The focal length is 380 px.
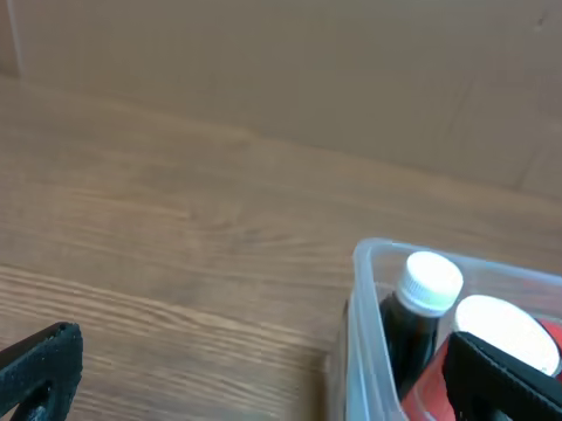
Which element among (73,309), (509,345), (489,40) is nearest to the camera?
(509,345)

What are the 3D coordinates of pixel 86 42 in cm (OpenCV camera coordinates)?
(-28.8, -24.8, 54.5)

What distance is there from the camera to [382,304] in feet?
0.730

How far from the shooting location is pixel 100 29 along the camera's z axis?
1.750 feet

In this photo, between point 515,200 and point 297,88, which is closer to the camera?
point 297,88

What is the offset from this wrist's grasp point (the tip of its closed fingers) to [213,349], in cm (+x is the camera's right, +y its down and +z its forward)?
(-4.2, 6.3, 16.9)

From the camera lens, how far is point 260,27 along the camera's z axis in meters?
0.519

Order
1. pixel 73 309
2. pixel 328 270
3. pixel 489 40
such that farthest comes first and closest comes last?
pixel 489 40, pixel 328 270, pixel 73 309

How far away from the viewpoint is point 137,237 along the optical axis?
1.111ft

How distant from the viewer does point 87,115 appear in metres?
0.522

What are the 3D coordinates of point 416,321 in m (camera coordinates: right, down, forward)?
(0.071, 0.058, 0.202)

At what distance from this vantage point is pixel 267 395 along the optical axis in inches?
9.65

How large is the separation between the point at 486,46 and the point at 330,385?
487 millimetres

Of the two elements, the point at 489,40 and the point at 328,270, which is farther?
the point at 489,40

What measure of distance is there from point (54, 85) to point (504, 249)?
68.2 centimetres

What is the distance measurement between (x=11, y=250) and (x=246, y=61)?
39.0 centimetres

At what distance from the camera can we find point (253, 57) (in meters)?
0.542

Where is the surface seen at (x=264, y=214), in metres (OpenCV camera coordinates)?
(-0.019, 0.005, 0.415)

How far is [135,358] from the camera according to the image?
244mm

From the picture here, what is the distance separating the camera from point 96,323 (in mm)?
258

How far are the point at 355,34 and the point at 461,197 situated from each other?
10.85 inches

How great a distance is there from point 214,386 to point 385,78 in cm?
46.8

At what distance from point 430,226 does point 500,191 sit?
0.220 meters

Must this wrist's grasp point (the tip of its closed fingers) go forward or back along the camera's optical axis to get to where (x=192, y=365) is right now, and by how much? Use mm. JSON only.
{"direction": "forward", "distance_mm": 155}

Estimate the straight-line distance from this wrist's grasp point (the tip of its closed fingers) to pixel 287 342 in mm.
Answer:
200

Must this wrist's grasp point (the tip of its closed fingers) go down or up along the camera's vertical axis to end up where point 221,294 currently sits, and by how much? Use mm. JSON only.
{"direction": "down", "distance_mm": 34}

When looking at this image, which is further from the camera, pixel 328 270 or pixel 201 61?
pixel 201 61
